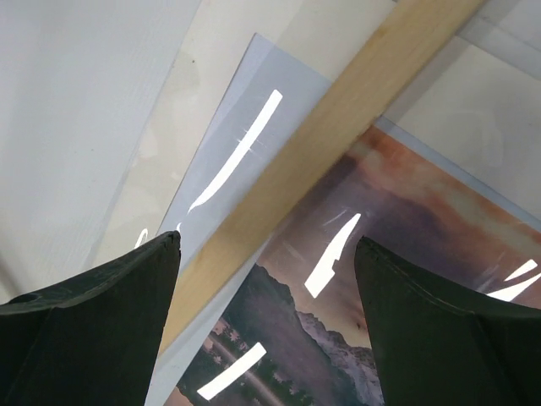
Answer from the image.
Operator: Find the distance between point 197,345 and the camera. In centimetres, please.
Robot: 21.0
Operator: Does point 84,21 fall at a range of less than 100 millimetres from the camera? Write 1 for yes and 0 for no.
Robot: 0
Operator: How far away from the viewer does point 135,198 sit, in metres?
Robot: 0.214
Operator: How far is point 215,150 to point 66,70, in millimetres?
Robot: 132
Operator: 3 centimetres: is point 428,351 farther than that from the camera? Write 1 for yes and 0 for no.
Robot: 1
